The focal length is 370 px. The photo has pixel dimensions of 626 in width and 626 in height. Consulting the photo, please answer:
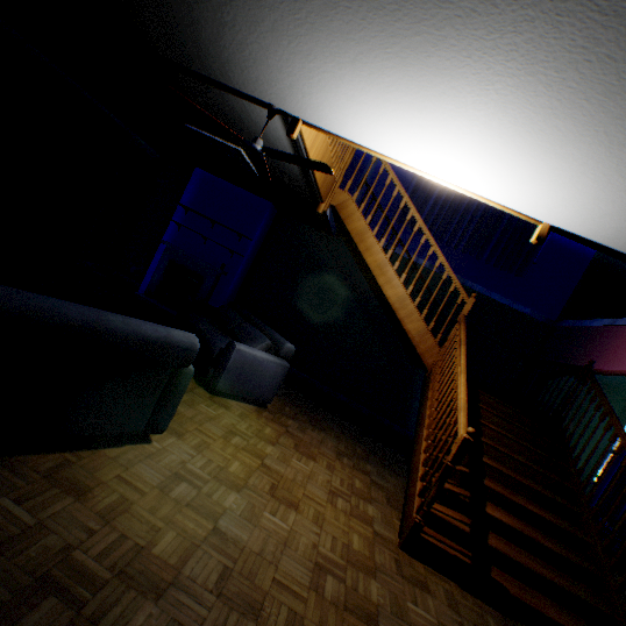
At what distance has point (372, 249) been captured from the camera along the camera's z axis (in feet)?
20.9

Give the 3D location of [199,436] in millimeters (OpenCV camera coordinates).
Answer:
(-1124, 1222, 3540)

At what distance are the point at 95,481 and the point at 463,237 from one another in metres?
7.79

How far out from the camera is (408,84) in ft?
8.36

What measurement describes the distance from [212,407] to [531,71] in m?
4.06

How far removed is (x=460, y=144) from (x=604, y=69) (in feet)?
3.65

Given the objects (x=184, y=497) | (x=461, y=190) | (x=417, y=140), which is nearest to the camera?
(x=184, y=497)

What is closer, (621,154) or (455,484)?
(621,154)

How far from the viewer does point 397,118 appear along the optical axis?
297cm

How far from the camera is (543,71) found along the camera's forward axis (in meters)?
2.00

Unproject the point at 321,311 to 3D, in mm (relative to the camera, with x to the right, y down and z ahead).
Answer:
(174, -27, 8629)

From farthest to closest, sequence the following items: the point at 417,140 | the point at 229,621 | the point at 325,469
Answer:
the point at 325,469, the point at 417,140, the point at 229,621

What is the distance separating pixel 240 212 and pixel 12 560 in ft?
24.9

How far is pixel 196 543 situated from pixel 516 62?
324 cm

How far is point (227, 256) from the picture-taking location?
834 cm

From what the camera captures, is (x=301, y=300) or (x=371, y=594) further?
(x=301, y=300)

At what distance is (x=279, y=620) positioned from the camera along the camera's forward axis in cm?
200

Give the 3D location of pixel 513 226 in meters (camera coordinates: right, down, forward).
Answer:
(4.01, -1.73, 7.88)

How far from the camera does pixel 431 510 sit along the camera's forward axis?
377 cm

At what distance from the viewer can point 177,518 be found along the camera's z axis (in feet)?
7.70

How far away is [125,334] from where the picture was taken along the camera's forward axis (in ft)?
7.73

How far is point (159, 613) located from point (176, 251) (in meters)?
7.51

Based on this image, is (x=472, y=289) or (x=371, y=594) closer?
(x=371, y=594)
